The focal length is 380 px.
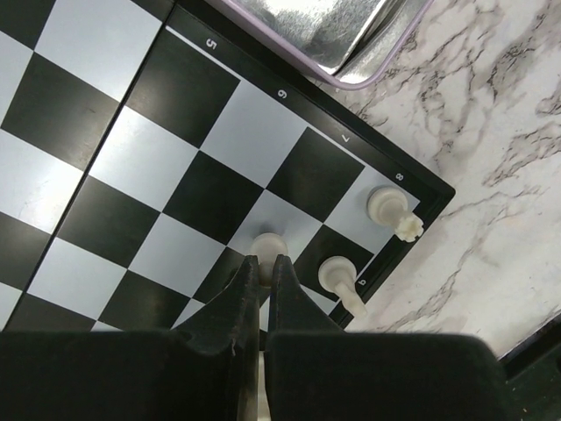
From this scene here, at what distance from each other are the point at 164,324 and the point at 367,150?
0.405ft

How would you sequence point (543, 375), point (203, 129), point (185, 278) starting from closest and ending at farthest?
point (203, 129), point (185, 278), point (543, 375)

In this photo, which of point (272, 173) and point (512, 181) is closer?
point (272, 173)

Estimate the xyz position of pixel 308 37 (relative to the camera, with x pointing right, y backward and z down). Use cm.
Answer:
(1.1, -15.2, -6.9)

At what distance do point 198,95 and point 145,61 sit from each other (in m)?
0.022

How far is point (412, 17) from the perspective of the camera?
15.8cm

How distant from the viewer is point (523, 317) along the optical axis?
23.2cm

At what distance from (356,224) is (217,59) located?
9.1 centimetres

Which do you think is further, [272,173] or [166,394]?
[272,173]

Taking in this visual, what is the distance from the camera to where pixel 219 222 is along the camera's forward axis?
165mm

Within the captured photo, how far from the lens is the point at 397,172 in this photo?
166mm

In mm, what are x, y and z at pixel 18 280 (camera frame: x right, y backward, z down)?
(-112, -163, 30)

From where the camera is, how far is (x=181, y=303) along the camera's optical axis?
178mm

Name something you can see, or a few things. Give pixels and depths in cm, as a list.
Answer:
- cream pawn [267,246]: 16.2 cm

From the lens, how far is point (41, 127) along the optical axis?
5.57 inches

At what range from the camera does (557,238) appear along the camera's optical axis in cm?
21.2

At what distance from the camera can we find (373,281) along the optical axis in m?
0.187

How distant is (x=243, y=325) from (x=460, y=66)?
0.503 ft
